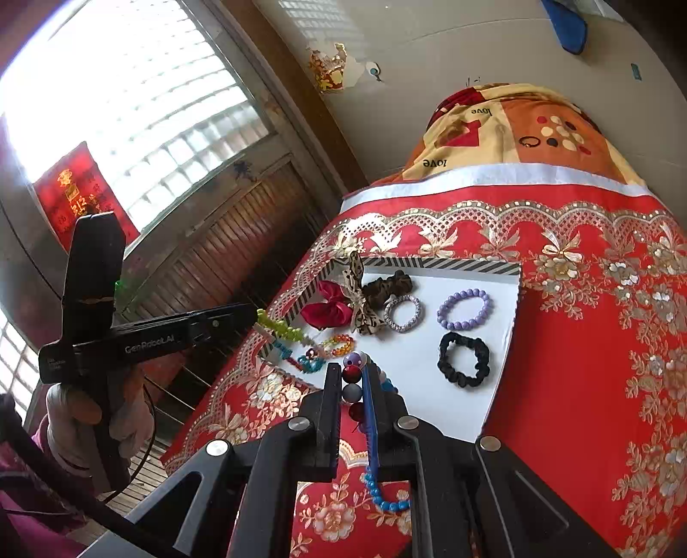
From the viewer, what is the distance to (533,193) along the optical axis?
1.103 feet

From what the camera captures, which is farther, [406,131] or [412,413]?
[406,131]

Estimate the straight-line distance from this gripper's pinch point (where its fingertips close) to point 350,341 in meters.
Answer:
0.241

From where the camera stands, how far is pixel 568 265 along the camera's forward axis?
0.884 feet

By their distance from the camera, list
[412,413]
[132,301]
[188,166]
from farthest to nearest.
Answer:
[188,166]
[132,301]
[412,413]

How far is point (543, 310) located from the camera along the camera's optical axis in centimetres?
25.6

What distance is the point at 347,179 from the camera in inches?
33.79

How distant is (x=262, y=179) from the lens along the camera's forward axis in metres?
0.639

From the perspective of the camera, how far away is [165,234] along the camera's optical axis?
46.2 centimetres

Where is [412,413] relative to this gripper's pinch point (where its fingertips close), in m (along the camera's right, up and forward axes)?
(0.070, -0.079, 0.128)

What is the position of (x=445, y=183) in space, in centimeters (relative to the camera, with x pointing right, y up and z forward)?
(19.5, 23.8, 45.5)

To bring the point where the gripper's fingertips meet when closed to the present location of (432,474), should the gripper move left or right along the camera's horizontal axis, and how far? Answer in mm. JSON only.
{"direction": "right", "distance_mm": 19}

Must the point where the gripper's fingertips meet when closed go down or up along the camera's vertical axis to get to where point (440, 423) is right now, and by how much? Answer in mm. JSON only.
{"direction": "down", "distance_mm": 82}

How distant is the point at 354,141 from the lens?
2.640 feet

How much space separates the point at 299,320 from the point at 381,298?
5.85 inches

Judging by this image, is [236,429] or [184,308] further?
[184,308]

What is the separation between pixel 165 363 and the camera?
48.7 cm

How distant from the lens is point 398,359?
1.033 feet

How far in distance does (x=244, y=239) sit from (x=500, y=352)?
613 mm

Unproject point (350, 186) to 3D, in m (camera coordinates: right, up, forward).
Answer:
(0.015, 0.418, 0.874)

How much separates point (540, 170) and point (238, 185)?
26.37 inches

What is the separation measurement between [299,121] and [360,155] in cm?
25.6

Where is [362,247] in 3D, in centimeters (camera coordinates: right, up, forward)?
(3.3, 11.6, 53.0)

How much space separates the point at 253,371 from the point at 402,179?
494 millimetres

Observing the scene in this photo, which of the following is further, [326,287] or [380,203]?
[380,203]

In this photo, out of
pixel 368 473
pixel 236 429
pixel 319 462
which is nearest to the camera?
pixel 319 462

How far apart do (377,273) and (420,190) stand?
0.210 metres
